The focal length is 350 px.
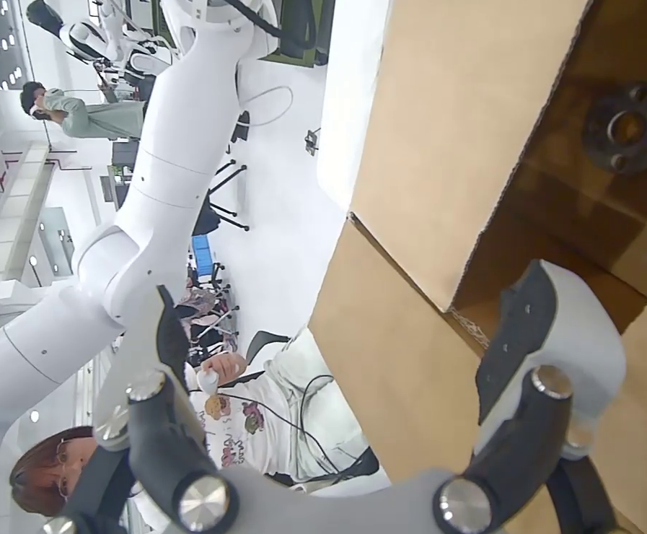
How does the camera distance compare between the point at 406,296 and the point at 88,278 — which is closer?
the point at 406,296

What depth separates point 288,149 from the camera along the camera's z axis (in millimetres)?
2291

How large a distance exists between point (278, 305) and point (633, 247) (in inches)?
108.23

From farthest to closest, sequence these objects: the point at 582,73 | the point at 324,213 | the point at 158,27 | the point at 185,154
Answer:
the point at 324,213 → the point at 158,27 → the point at 185,154 → the point at 582,73

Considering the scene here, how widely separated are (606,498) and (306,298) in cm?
229.4

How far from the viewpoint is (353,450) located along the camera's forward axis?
0.888 metres

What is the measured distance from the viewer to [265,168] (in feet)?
8.907

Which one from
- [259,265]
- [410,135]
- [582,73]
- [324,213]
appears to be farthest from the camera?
[259,265]

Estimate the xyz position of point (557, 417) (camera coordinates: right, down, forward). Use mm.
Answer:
(47, 31, 64)

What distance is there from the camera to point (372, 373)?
9.39 inches

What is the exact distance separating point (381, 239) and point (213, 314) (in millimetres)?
4540

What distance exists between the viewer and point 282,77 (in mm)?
2221

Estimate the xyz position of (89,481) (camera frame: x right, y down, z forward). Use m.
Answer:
(-0.050, 0.046, 0.073)

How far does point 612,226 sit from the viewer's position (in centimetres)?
22.8

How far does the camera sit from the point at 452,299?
0.595 ft

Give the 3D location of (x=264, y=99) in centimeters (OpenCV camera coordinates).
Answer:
(-45.6, -122.4, 253.9)

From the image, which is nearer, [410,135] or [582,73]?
[410,135]

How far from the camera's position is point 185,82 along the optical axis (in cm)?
32.6

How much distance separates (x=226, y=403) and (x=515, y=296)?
1.104 m

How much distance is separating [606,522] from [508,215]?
28.2cm

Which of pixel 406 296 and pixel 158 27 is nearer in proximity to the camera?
pixel 406 296

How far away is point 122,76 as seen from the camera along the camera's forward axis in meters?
2.796

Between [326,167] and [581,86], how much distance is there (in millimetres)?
439
